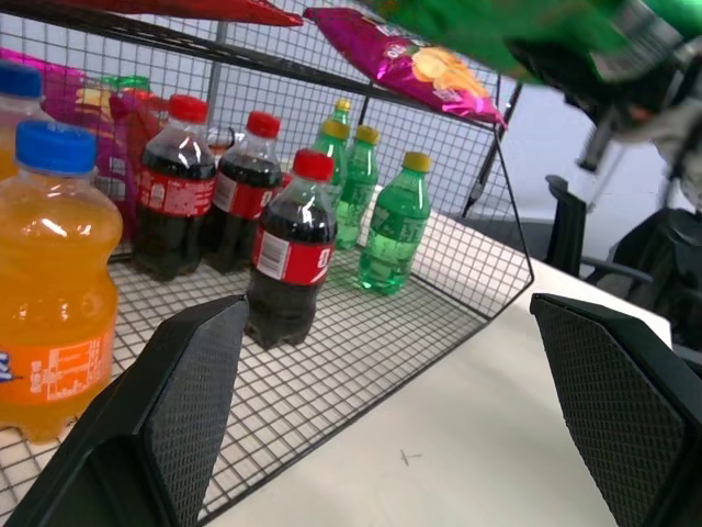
Of the spot at pixel (475, 120) and the spot at pixel (75, 405), which has the smaller depth?
Answer: Looks like the spot at pixel (75, 405).
Of the spot at pixel (431, 75) and the spot at pixel (227, 411), which has the smaller depth?
Answer: Looks like the spot at pixel (227, 411).
Of the spot at pixel (431, 67) and the spot at pixel (562, 239), which has the smaller depth?
Answer: Looks like the spot at pixel (431, 67).
How far into the scene is the spot at pixel (179, 257), counting from the camera?
Answer: The spot at pixel (179, 257) sits about 37.0 centimeters away.
